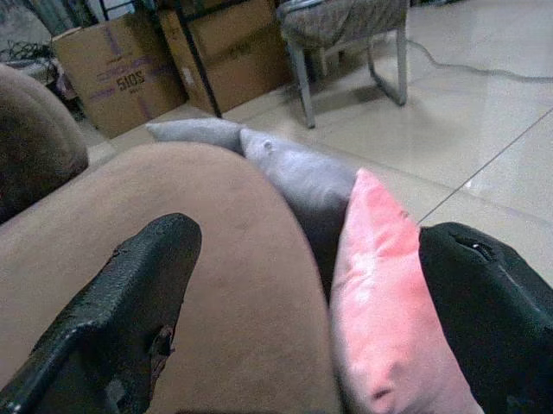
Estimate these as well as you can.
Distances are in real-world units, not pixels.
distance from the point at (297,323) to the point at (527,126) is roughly one hundred twelve centimetres
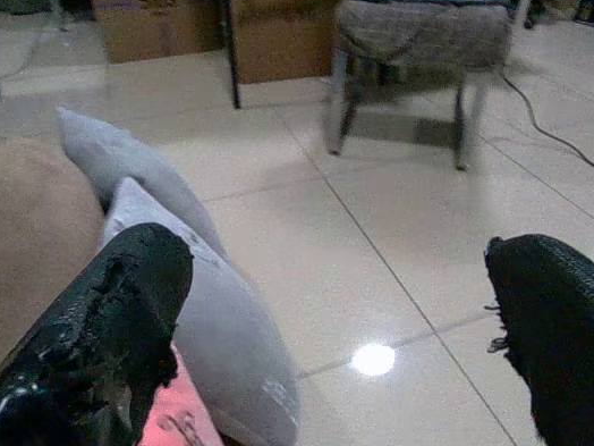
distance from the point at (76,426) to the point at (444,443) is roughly seventy-seven centimetres
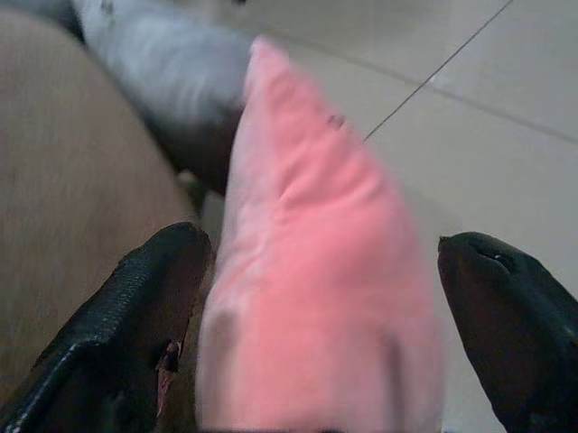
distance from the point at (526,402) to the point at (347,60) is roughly eighty-five centimetres
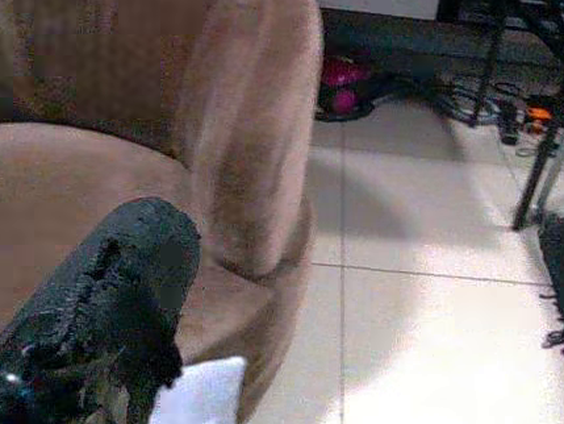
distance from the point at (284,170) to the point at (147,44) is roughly thirty-nine centimetres
